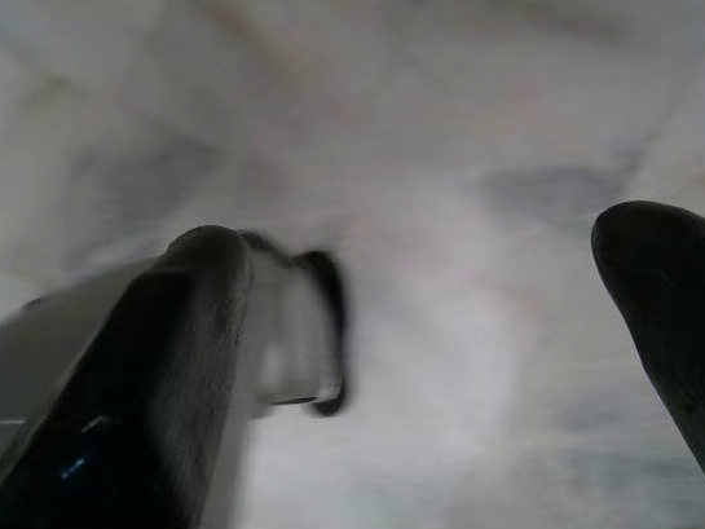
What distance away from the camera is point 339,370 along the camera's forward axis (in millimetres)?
597

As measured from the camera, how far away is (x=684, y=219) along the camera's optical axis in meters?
0.082

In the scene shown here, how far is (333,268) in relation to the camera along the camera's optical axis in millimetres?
594

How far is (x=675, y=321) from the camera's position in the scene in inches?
2.95

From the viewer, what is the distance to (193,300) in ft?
0.237

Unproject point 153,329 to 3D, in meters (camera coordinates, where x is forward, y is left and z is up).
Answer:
(0.066, 0.025, -0.008)

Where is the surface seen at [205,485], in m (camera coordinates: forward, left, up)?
(0.077, 0.021, -0.032)

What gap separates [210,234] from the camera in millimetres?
99

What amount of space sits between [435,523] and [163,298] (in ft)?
2.073

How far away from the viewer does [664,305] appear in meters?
0.078

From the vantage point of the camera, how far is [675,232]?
78 mm

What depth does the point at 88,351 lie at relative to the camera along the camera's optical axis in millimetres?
66

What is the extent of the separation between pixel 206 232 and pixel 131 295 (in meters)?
0.031

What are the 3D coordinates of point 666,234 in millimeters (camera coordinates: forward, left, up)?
(79, -49, 5)
